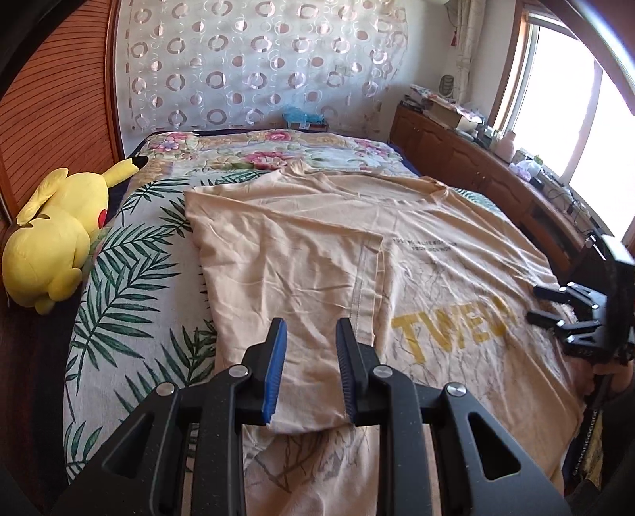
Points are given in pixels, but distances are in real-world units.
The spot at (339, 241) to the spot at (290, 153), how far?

93 centimeters

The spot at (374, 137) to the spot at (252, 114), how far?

104 centimeters

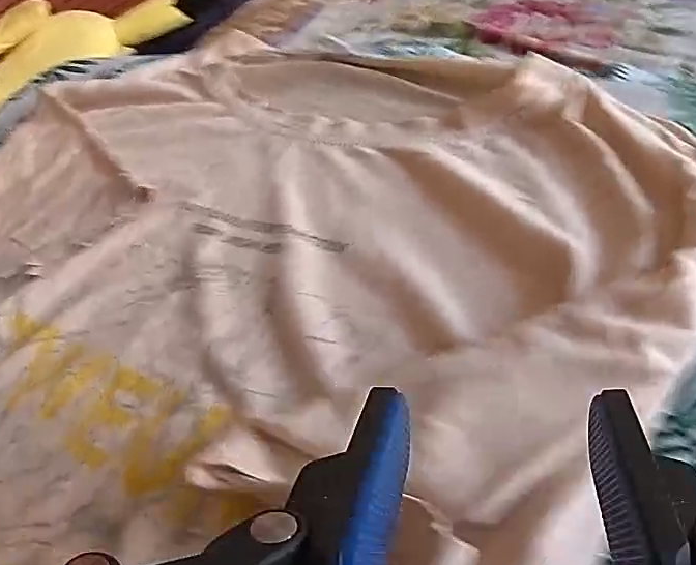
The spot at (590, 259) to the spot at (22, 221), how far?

32 centimeters

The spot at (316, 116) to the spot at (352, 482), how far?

30 centimeters

